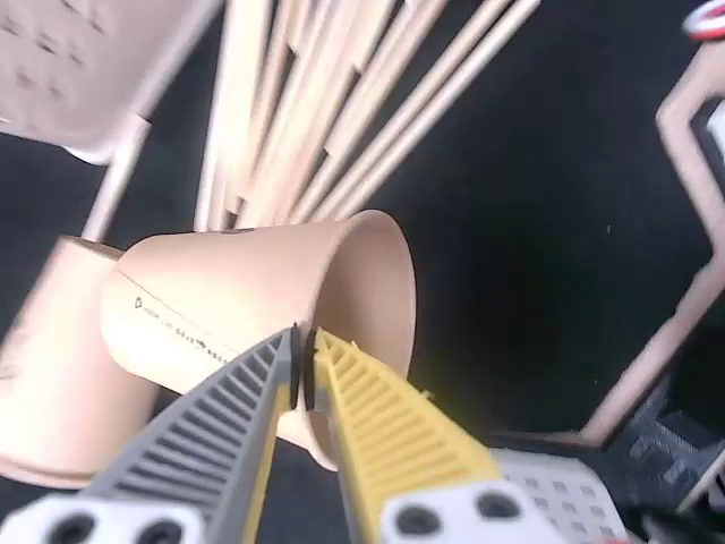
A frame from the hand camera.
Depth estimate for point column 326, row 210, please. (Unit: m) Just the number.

0.25

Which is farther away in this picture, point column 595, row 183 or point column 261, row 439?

point column 595, row 183

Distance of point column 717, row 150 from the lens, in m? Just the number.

0.21

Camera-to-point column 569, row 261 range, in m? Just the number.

0.23

